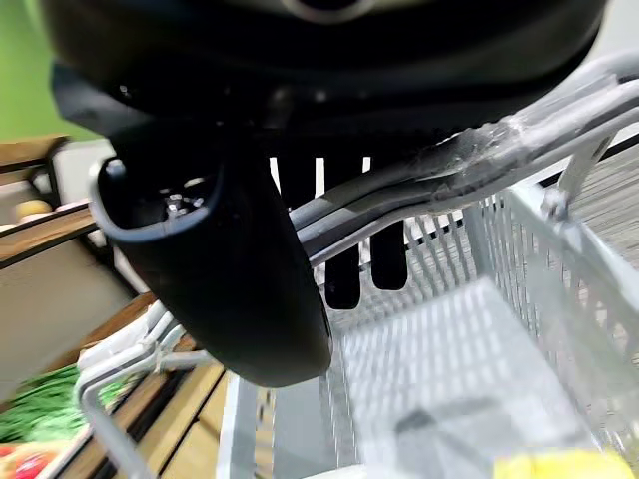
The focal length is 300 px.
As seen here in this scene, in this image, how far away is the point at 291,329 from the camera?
6.2 cm

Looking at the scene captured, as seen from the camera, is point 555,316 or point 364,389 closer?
point 555,316

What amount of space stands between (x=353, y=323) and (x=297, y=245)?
0.369 m

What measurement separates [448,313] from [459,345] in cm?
4.1

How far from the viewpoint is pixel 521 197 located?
193 millimetres

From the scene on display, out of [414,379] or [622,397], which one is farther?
[414,379]

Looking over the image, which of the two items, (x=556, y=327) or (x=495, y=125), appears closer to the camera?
(x=495, y=125)

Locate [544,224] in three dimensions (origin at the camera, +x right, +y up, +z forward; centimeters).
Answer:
(13.3, 1.5, 17.8)

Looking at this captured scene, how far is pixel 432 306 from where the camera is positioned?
0.373m

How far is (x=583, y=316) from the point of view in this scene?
173mm

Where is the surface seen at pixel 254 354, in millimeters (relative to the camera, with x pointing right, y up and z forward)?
(-13, -22, 63)

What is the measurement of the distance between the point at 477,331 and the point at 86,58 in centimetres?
36.5

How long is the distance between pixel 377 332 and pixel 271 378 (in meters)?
0.344

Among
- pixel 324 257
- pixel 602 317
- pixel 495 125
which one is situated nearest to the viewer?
pixel 495 125

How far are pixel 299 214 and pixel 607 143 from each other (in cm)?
11.5

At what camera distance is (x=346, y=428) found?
0.318m

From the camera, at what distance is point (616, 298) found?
0.482 ft

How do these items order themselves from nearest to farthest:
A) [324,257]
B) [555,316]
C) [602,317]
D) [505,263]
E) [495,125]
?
[495,125], [324,257], [602,317], [555,316], [505,263]

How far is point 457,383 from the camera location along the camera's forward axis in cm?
30.4

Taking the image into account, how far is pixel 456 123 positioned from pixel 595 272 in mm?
147

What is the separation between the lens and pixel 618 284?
15.0 cm

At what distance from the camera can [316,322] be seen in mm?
66

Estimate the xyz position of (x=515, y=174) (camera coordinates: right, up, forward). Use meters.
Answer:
(0.053, 0.020, 0.081)
